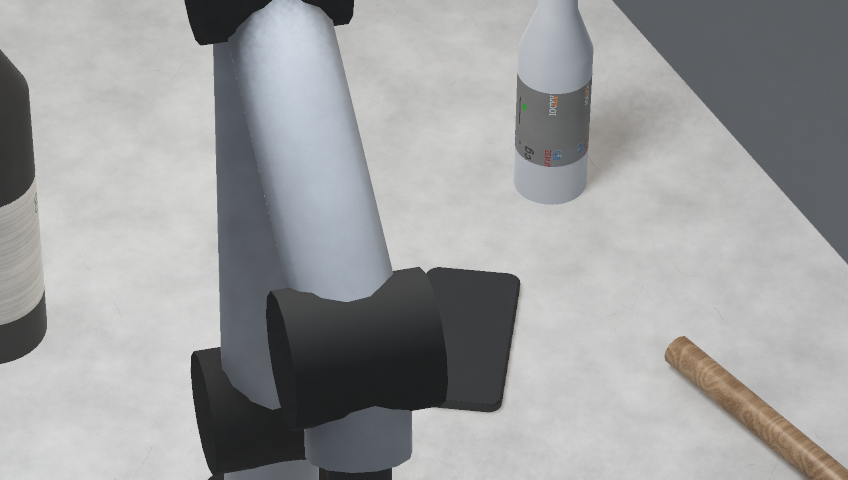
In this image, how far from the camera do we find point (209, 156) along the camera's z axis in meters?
2.911

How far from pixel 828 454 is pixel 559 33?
405 mm

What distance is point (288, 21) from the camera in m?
2.182

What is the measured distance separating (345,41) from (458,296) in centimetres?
35.2

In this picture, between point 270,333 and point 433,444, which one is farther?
point 433,444

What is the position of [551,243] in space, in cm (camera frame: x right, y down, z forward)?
(10.3, 0.3, 283.3)

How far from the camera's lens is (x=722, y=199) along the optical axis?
9.438 feet

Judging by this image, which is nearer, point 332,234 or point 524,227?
point 332,234

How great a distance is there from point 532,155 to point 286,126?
686 mm

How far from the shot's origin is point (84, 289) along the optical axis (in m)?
2.784

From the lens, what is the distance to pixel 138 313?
9.066 feet

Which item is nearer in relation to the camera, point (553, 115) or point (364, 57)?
point (553, 115)

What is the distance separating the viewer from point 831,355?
8.974 ft

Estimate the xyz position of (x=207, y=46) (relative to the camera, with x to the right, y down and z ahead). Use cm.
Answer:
(-18.6, -16.6, 302.4)

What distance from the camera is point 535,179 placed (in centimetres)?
285.6

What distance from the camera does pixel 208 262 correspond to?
110.64 inches

